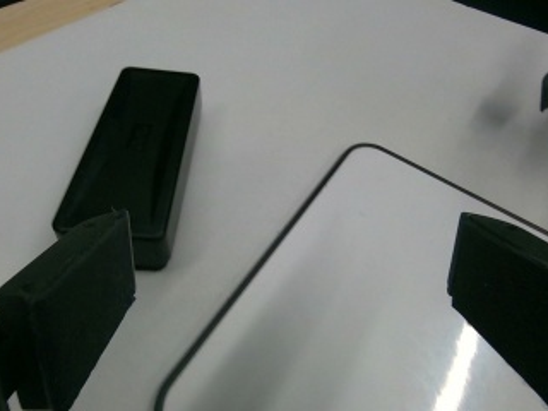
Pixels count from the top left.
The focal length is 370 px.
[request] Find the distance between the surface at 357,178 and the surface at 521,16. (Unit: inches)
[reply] 16 inches
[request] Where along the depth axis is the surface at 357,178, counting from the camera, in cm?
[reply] 23 centimetres
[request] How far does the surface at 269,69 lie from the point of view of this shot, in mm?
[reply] 295 millimetres
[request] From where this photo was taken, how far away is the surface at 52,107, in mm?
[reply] 237 millimetres
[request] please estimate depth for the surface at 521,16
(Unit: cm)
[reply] 46 centimetres
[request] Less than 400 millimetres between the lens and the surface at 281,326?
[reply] yes
